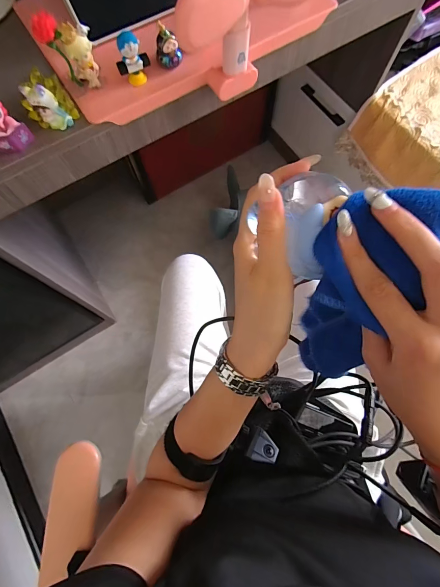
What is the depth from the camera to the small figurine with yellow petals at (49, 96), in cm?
42.0
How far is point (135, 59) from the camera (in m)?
0.417
